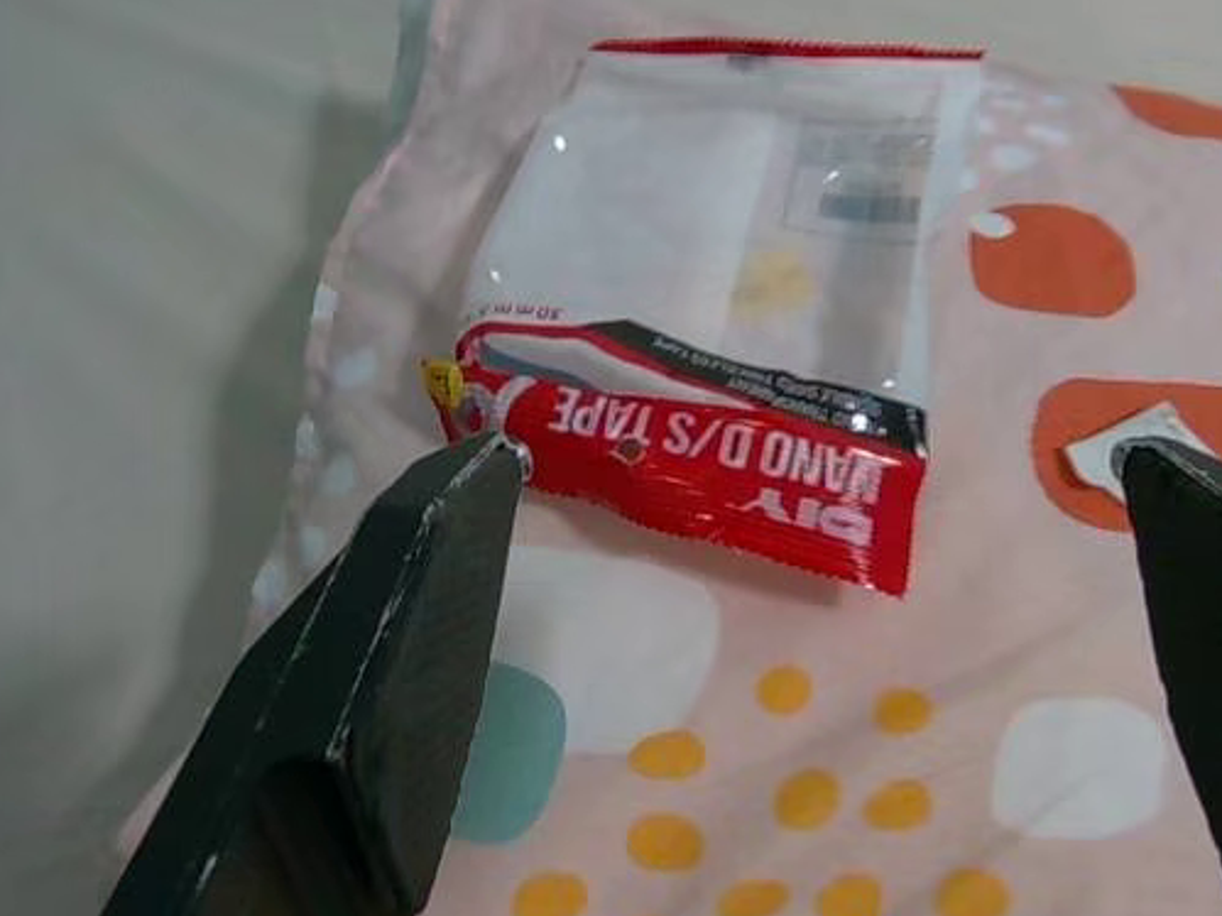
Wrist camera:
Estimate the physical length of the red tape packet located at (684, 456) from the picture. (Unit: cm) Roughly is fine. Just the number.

12

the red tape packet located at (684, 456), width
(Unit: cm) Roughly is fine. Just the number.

4

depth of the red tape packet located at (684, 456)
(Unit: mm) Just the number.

228

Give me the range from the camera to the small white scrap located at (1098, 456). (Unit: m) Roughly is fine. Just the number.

0.26

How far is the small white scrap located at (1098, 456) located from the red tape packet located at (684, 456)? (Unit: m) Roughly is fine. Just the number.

0.11

